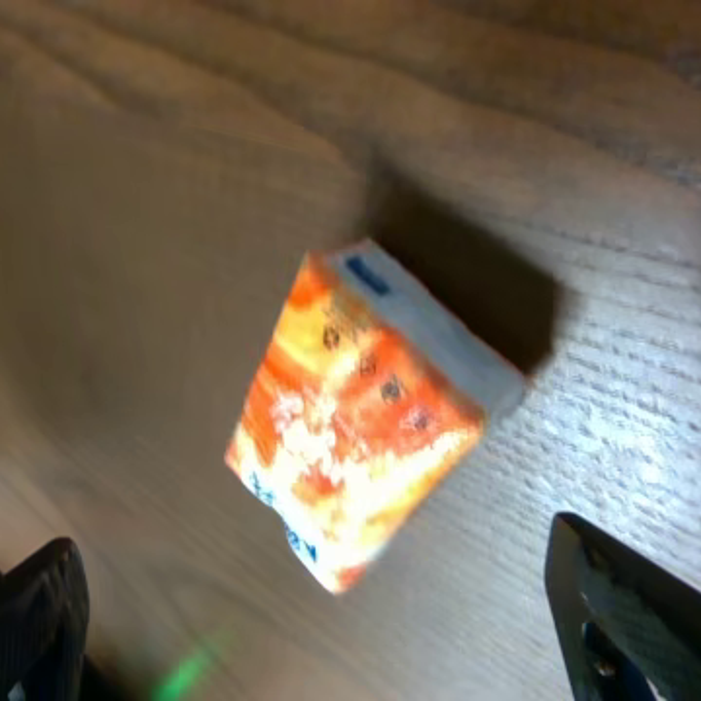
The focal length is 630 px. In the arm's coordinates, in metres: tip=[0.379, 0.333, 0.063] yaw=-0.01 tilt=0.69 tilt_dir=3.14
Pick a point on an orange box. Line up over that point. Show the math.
Orange box: pixel (378, 392)
Spot straight below the gripper: (422, 467)
Error right in the image ≈ -0.011 m
Error up in the image ≈ 0.012 m
Image right, in the arm's axes = (cos(yaw), sin(yaw)) = (cos(-0.01), sin(-0.01)) = (1.000, -0.010)
Image up, in the arm's axes = (-sin(yaw), cos(yaw)) = (0.010, 1.000)
Move = error right · image right + error up · image up = -0.011 · (1.000, -0.010) + 0.012 · (0.010, 1.000) = (-0.011, 0.012) m
New position = tip + move = (0.379, 0.333) + (-0.011, 0.012) = (0.368, 0.345) m
Length of the move = √((-0.011)² + 0.012²) = 0.016 m
Lined up before moving (within 0.02 m)? 0.016 < 0.02, so yes
